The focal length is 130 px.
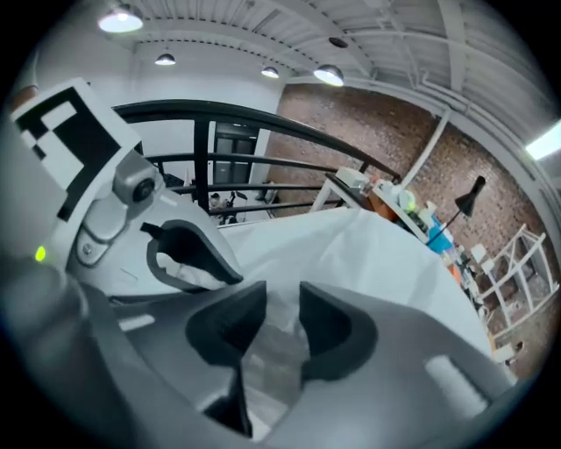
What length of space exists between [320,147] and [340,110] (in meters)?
1.160

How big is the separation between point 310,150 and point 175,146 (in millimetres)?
4901

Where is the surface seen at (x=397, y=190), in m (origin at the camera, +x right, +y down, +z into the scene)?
(0.602, -0.142, 0.552)

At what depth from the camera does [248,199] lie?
19.682 feet

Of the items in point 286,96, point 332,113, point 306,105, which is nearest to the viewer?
point 332,113

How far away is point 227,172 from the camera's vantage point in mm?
6018

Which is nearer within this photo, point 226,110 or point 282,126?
point 226,110

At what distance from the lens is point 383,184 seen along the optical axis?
0.622m

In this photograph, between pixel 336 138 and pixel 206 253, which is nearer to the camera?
pixel 206 253

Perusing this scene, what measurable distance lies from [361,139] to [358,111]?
2.386ft

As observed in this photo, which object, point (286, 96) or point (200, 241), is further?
point (286, 96)

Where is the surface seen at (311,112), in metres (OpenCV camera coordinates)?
(0.920, -3.281, 3.427)

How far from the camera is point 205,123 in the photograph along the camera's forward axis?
406mm

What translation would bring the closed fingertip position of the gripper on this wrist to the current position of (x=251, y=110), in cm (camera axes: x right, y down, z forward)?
(-12.0, -49.6, 33.9)

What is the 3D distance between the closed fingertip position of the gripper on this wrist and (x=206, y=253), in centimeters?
6.6

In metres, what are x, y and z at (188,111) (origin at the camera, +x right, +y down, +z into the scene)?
(-0.342, -0.386, 0.340)

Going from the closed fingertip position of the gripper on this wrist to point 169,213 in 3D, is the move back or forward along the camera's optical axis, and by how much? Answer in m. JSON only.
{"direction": "back", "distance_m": 0.021}

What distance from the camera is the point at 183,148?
4.029 meters

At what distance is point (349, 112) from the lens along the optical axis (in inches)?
98.09

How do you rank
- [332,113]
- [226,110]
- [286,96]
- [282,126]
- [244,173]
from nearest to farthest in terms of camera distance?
[226,110] < [282,126] < [332,113] < [286,96] < [244,173]

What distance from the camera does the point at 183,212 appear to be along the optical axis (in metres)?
0.097

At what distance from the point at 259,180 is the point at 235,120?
617.8 cm

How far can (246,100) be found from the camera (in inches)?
158.17

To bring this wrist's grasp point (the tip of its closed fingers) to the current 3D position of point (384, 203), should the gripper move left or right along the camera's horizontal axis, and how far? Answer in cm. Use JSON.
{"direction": "right", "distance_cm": 54.1}

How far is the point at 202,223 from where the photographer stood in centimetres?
11.1

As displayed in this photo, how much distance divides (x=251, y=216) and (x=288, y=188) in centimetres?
424.3

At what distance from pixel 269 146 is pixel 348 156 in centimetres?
412.3
